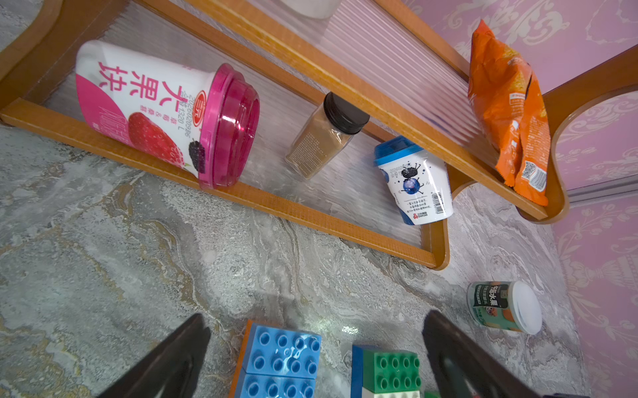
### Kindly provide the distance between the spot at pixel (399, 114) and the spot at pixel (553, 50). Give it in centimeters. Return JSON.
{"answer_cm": 43.7}

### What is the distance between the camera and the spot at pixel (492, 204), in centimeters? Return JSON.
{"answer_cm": 51.9}

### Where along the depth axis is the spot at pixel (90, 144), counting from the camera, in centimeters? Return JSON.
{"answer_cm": 18.1}

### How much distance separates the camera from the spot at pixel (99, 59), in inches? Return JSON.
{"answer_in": 5.9}

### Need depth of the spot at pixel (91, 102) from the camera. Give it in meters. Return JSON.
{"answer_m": 0.158}

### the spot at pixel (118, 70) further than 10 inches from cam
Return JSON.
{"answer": false}

